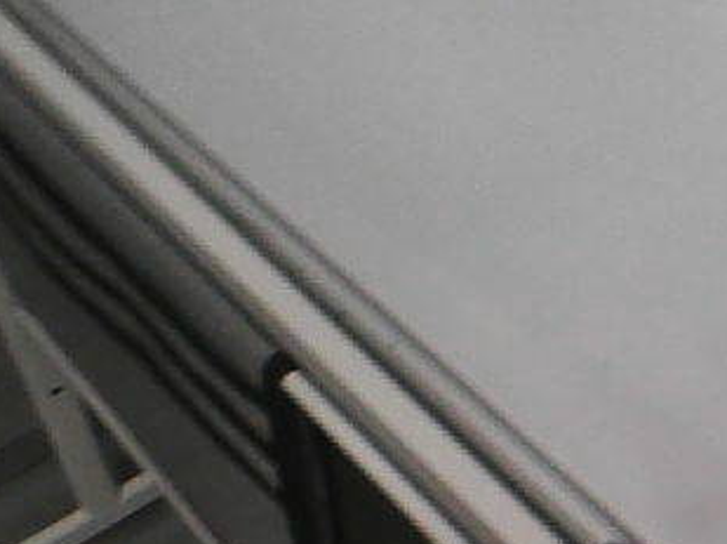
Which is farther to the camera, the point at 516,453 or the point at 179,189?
the point at 179,189

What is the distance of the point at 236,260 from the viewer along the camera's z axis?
465 mm

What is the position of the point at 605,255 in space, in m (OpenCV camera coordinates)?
(0.054, -0.004, 0.254)

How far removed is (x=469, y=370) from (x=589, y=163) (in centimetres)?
10.7

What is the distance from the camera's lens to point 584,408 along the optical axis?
0.29 metres

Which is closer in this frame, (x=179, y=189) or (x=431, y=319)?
(x=431, y=319)

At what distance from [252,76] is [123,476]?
39.94 inches

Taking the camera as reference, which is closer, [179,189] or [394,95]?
[394,95]

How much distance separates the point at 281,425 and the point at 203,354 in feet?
0.20

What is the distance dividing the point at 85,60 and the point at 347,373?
0.569 ft

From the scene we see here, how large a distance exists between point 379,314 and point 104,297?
1.067 ft

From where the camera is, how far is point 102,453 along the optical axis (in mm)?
1238

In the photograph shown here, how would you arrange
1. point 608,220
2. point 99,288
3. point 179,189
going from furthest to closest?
1. point 99,288
2. point 179,189
3. point 608,220

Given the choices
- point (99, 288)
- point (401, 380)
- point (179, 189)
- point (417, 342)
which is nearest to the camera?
point (417, 342)

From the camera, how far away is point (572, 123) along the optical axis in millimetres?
243

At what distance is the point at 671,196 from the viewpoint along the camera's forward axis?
227 millimetres

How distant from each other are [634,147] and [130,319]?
0.45 metres

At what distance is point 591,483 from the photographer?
1.009 feet

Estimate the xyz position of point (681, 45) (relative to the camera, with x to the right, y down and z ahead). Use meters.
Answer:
(0.058, -0.041, 0.207)

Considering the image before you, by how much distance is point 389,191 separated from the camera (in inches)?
12.80

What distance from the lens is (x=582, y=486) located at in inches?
12.28

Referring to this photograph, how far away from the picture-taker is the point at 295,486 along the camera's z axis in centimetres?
56.2

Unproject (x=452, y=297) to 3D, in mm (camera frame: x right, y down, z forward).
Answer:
(25, 7, 323)
